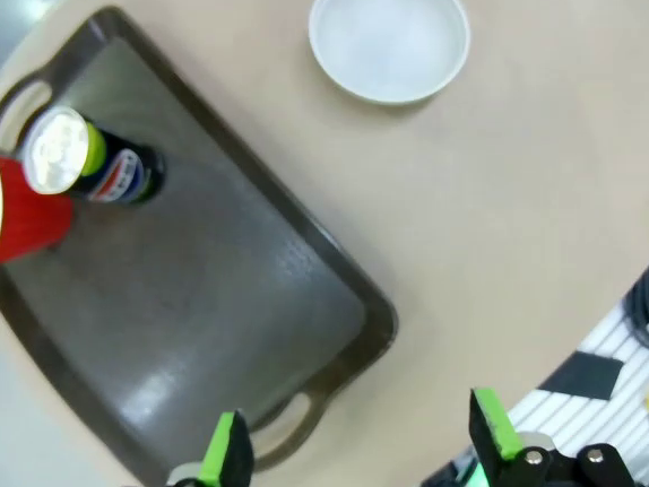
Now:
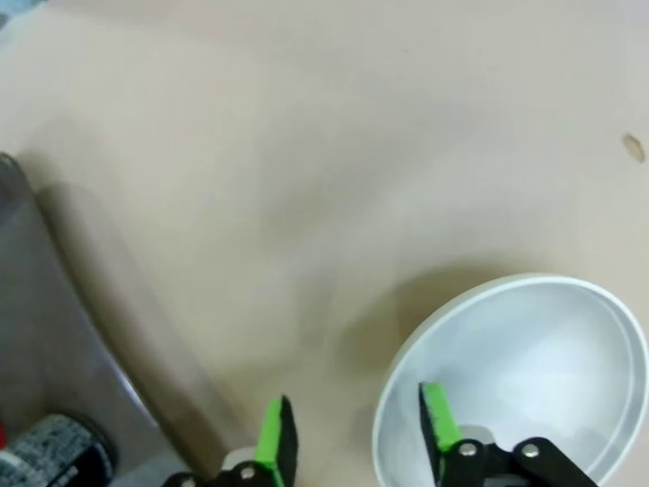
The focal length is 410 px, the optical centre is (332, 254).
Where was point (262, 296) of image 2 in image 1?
[237, 24]
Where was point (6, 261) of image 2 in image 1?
[90, 58]
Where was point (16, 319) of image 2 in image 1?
[94, 86]
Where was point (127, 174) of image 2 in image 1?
out of view
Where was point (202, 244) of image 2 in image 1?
[205, 10]
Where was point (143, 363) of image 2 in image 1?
[175, 76]
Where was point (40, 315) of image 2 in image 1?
[112, 75]
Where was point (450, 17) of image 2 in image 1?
out of view
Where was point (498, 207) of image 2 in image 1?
out of view
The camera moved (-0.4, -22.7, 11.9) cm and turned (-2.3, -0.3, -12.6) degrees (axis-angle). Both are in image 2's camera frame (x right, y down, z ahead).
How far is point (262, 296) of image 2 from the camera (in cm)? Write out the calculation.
In image 1: (237, 24)
Lens distortion: too large to triangulate
Depth by eye ~ 16.4 cm
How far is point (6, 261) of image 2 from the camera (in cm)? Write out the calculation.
In image 1: (90, 58)
Lens distortion: too large to triangulate
Depth by eye ~ 15.8 cm
